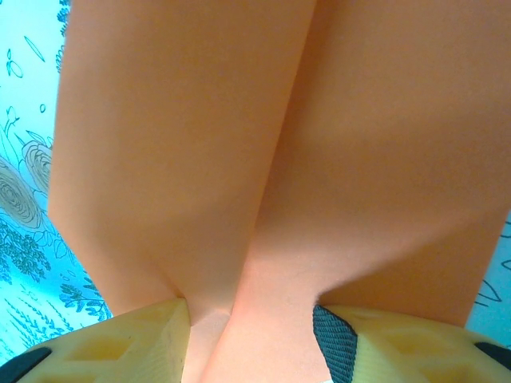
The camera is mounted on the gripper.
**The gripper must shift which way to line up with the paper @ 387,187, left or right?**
Right

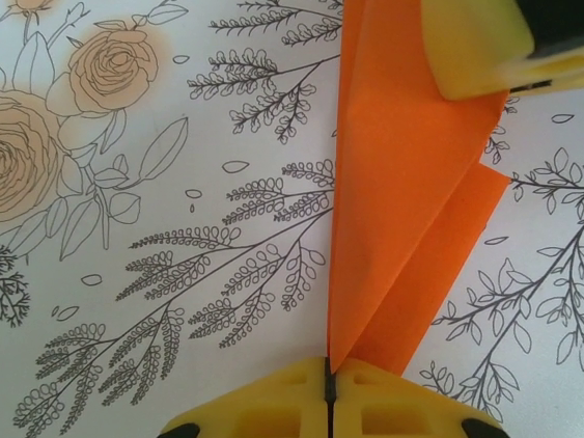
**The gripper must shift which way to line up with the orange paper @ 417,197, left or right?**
Right

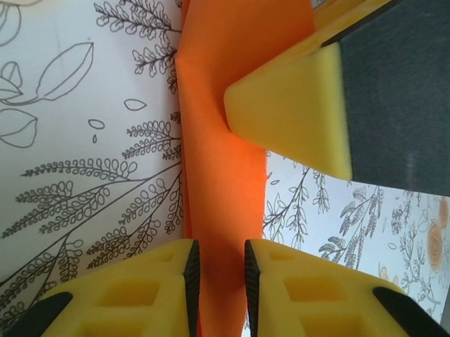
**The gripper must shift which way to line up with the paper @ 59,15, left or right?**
Left

